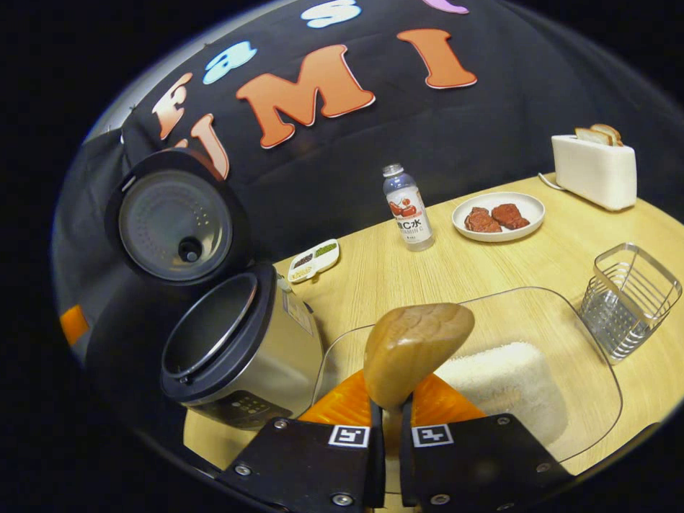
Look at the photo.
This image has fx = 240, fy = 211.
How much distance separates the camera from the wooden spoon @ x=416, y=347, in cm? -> 7.1
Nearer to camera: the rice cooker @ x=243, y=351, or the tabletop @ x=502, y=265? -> rice cooker
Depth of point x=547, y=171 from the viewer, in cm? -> 48.9
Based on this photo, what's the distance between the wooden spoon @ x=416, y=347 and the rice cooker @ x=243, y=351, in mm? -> 173
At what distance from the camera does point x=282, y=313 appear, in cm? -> 24.5
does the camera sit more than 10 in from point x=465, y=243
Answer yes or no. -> Yes
